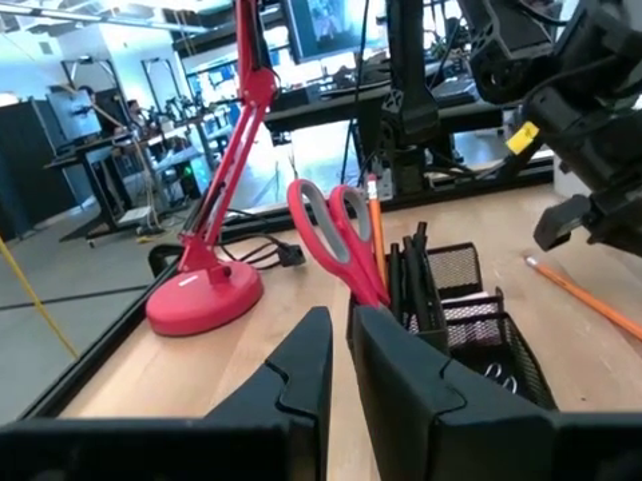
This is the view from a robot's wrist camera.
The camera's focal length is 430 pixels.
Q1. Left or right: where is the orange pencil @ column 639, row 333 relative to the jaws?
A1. right

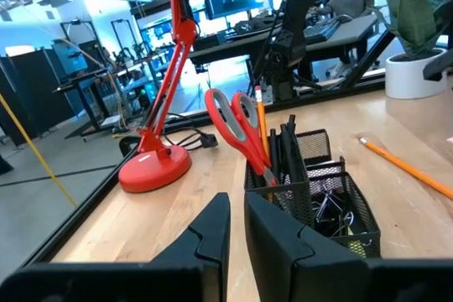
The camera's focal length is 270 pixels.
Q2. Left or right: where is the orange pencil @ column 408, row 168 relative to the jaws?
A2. right

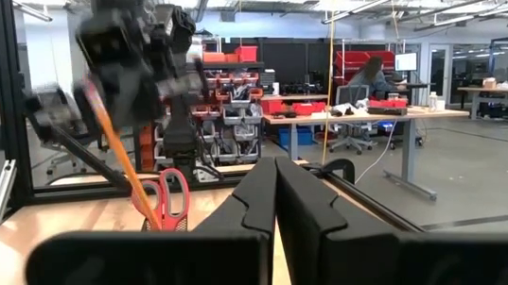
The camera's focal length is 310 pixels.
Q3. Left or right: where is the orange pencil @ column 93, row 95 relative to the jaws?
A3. left

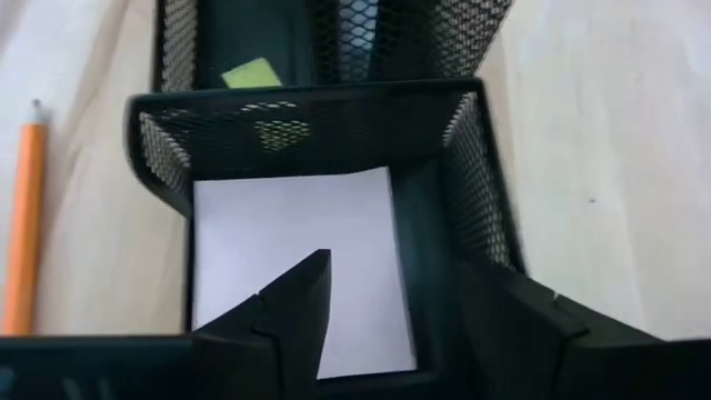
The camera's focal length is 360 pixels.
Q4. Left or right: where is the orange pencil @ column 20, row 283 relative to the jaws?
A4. left

